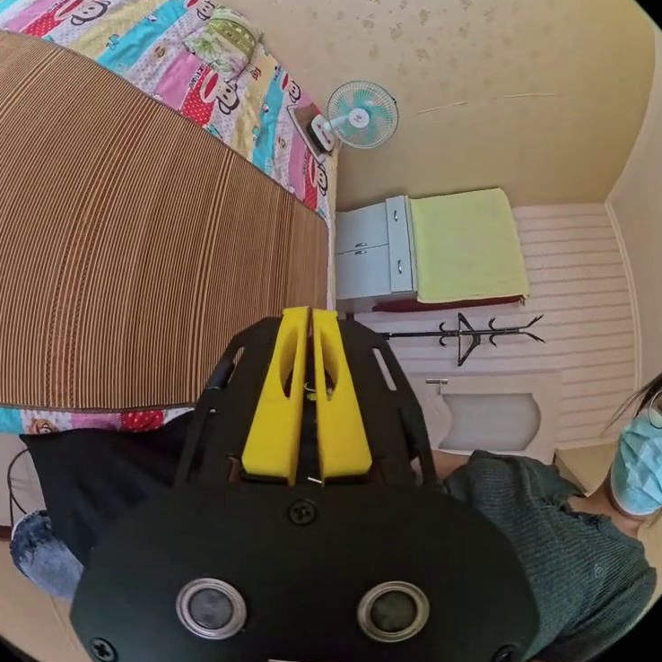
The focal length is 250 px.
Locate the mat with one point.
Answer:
(78, 236)

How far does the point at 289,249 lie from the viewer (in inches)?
40.93

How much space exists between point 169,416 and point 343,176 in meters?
2.338

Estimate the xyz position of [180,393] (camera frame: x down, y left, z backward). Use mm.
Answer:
(176, 406, -602)

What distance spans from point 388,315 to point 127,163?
272.5cm

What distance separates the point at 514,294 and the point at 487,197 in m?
1.009

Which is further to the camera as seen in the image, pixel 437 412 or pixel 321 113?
pixel 437 412

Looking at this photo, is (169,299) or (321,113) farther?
(321,113)

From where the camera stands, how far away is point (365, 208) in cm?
252.6

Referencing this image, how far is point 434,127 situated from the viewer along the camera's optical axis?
143.1 cm

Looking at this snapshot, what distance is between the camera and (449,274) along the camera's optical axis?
224.7cm

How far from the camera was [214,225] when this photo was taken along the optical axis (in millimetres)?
704

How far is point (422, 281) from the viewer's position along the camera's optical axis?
7.732ft

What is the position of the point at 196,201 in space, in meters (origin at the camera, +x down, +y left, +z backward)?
(-0.393, 0.407, -0.637)

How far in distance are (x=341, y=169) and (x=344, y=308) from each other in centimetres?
149.4

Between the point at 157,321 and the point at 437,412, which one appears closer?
the point at 157,321

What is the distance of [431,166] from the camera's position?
187.3 centimetres

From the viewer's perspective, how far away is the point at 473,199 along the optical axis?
212.4 centimetres
